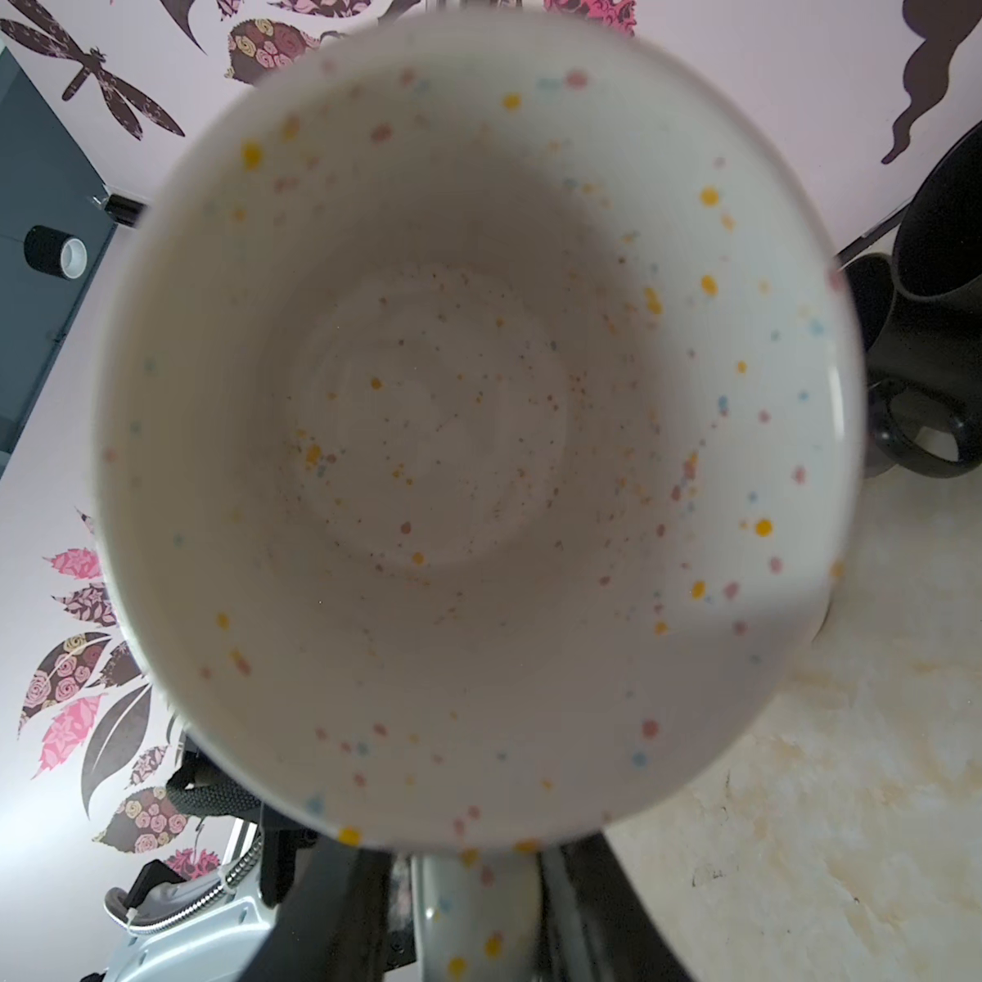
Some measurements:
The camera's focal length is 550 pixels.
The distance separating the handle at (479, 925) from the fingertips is two centimetres.
